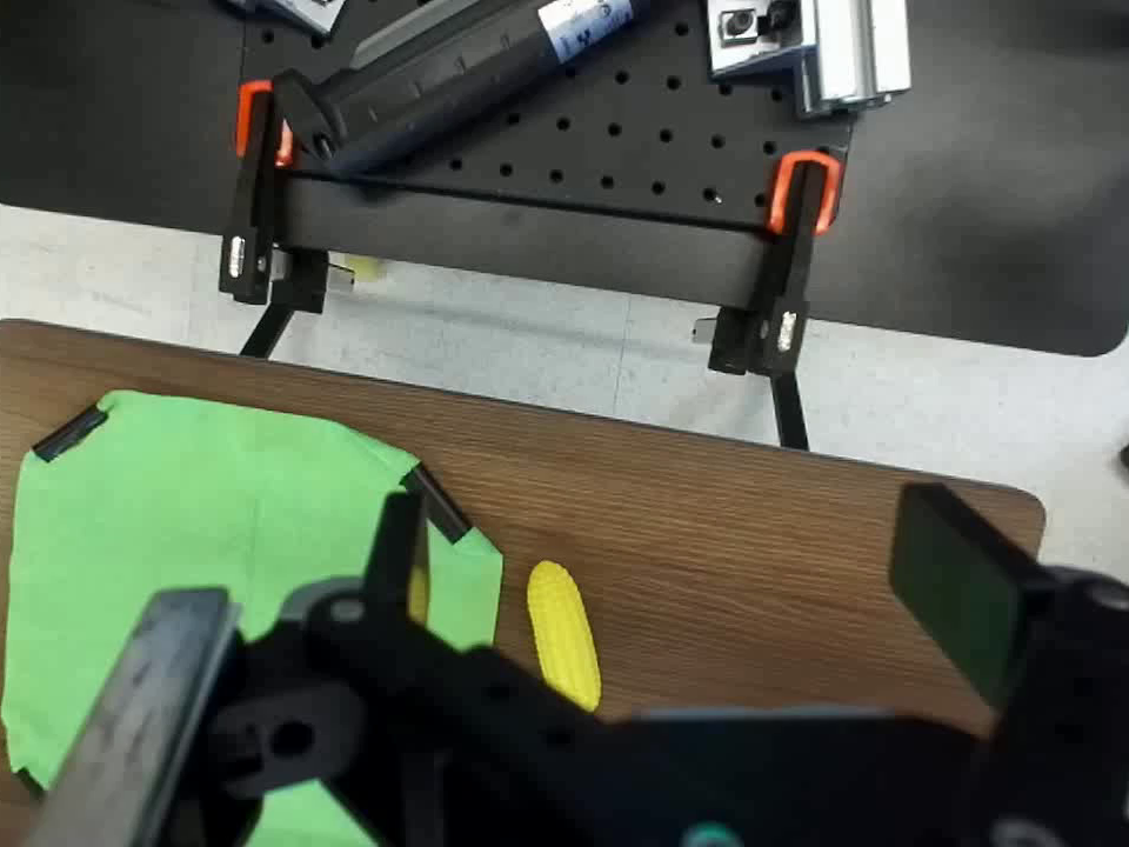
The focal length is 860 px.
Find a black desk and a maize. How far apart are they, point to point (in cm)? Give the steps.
Black desk: pixel (542, 237), depth ≈ 50.7 cm
Maize: pixel (563, 629), depth ≈ 47.9 cm
Difference in the image plane ≈ 22.5 cm
Depth difference = 50.7 − 47.9 = 2.8 cm
Total distance = √(difference in the image plane² + depth difference²) = √(22.5² + 2.8²) = 22.7 cm
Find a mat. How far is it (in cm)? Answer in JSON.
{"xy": [201, 519], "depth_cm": 53.0}
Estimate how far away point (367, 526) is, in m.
0.522
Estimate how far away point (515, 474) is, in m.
0.514
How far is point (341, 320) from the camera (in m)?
1.239
